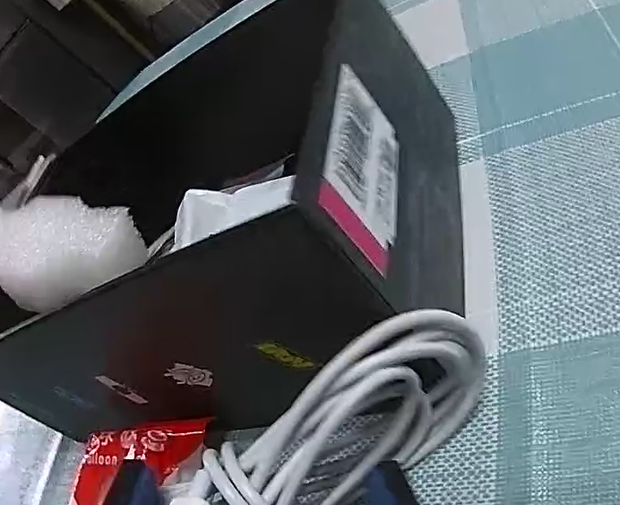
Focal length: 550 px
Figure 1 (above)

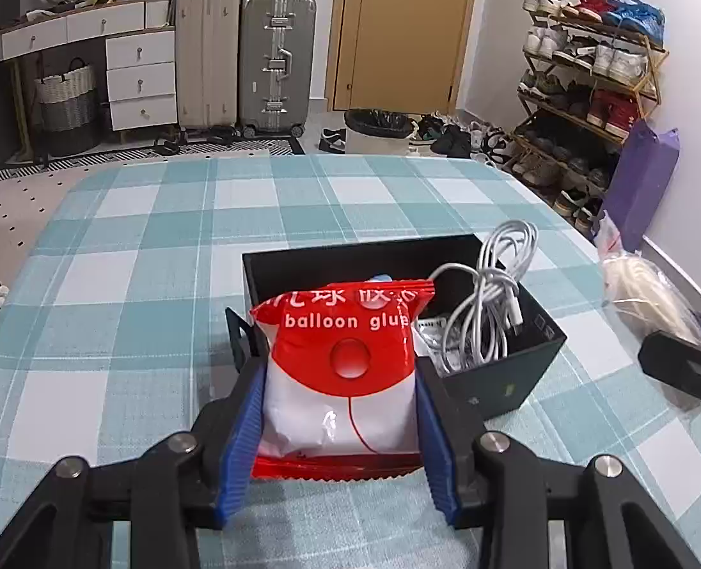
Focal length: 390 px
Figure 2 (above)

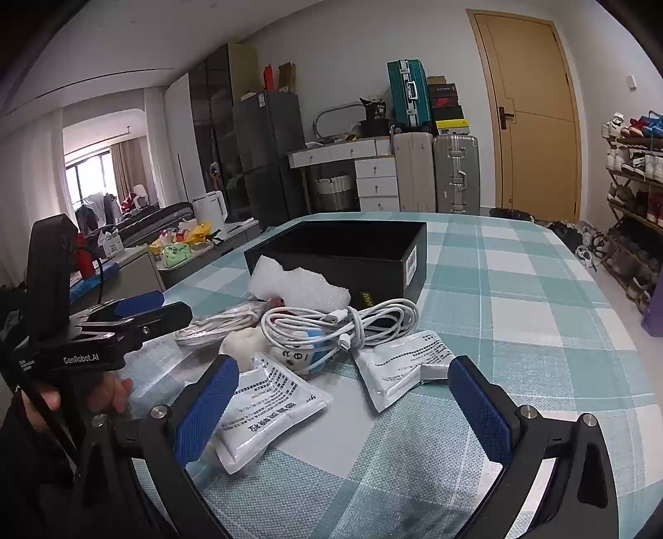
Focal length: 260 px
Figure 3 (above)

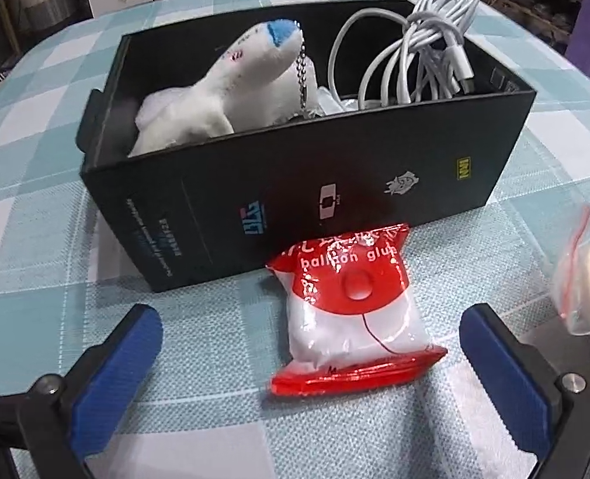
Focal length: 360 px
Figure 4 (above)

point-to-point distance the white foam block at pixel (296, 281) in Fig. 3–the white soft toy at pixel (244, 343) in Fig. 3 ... 67 mm
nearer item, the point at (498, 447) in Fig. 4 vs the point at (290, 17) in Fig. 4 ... the point at (498, 447) in Fig. 4
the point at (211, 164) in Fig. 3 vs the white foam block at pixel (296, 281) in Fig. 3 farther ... the point at (211, 164) in Fig. 3
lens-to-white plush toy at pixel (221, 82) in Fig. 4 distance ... 128 mm
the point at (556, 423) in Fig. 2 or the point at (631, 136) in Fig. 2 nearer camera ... the point at (556, 423) in Fig. 2
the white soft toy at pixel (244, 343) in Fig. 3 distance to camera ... 188 mm
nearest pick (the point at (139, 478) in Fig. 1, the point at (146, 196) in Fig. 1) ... the point at (139, 478) in Fig. 1
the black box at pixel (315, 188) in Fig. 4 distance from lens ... 126 mm
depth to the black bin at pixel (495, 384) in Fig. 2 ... 212 mm
